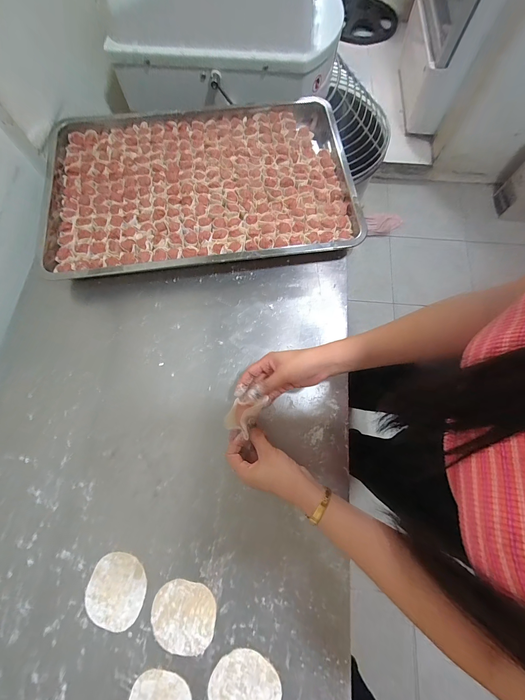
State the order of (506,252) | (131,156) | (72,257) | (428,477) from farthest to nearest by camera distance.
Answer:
1. (506,252)
2. (428,477)
3. (131,156)
4. (72,257)

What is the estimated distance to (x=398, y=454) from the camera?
1139 mm

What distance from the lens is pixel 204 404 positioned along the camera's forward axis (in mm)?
472

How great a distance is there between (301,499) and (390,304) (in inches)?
50.22

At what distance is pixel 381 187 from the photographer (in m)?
1.626

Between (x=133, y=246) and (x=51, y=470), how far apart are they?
0.397m

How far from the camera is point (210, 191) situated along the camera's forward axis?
22.33 inches

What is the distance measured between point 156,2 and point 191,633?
1.310 meters

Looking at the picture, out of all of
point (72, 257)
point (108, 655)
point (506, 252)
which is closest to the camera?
point (108, 655)

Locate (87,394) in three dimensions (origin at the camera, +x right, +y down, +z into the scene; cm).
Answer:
(-29.1, 7.3, 47.4)

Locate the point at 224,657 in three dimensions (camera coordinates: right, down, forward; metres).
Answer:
(-0.050, 0.402, 0.372)

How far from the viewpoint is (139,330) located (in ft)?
1.670

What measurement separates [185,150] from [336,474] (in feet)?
2.272

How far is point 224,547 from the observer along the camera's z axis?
0.408m

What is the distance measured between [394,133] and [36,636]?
7.456ft

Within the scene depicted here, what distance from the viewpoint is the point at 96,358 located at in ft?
1.606

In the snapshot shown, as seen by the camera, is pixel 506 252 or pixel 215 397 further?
pixel 506 252

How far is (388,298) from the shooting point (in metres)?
1.427

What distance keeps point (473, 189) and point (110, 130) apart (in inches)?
71.04

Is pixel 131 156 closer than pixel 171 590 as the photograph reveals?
No

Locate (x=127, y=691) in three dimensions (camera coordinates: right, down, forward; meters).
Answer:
(-0.173, 0.438, 0.365)

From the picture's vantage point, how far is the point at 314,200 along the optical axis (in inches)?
21.85

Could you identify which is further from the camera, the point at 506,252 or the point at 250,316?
the point at 506,252
